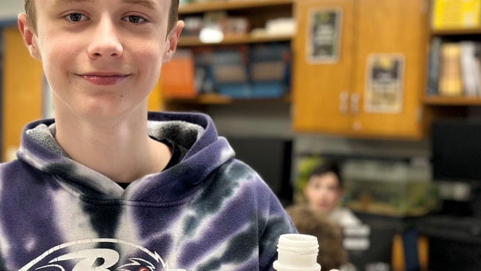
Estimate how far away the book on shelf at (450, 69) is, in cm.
514.8
